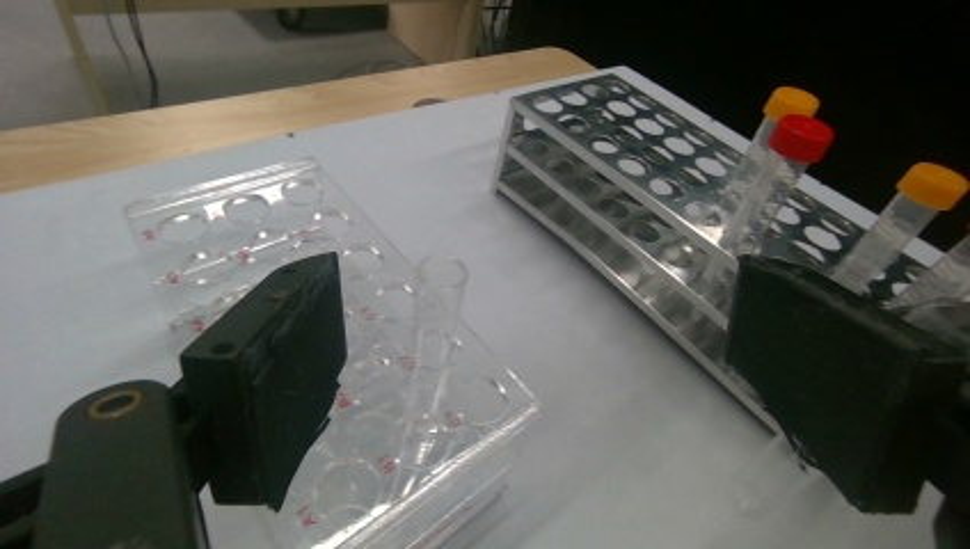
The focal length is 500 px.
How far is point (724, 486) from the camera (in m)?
0.231
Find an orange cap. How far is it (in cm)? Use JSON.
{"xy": [932, 184], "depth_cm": 20.6}
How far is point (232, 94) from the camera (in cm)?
164.5
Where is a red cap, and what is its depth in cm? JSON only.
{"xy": [804, 136], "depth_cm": 19.5}
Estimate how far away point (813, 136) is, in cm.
19.5
